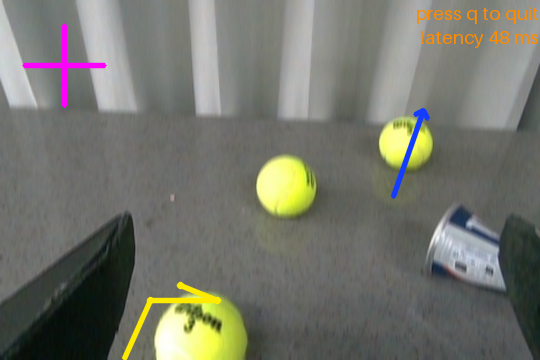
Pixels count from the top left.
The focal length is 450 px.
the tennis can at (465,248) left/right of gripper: right
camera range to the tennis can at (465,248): 0.389 m
